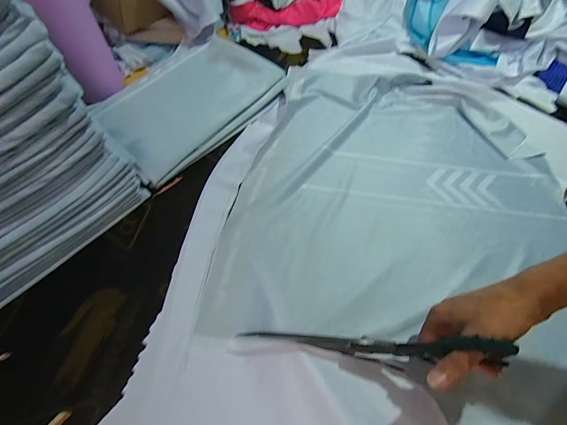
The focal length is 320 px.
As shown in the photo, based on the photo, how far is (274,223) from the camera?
18.71 inches

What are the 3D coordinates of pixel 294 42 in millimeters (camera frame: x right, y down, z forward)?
(25, -396, 734)

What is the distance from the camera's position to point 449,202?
0.52 m

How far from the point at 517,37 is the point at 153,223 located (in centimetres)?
82.3

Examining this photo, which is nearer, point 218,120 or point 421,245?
point 421,245

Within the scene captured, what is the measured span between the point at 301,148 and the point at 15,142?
1.267ft

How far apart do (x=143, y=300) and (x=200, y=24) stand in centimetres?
50.0

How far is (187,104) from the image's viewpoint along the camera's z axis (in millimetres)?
542

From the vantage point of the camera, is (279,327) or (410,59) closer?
(279,327)

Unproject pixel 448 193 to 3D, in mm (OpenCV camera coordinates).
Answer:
(273, -32, 524)

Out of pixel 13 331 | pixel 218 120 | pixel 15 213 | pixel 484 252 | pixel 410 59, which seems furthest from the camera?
pixel 410 59

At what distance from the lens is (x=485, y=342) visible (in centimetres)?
29.4

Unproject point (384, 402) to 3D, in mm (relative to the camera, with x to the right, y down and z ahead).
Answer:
(116, 219, 363)

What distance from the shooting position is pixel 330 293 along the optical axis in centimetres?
42.6

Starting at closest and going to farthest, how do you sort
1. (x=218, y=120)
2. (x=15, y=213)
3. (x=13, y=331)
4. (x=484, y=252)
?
(x=15, y=213)
(x=13, y=331)
(x=484, y=252)
(x=218, y=120)

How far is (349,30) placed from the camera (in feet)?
2.40

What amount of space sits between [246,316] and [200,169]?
26.0 cm

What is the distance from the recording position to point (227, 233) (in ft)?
1.51

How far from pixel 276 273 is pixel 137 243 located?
0.679ft

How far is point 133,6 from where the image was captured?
526mm

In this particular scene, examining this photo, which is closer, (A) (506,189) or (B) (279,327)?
(B) (279,327)

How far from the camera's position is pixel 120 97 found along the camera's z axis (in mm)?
534

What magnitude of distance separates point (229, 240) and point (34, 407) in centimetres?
28.1
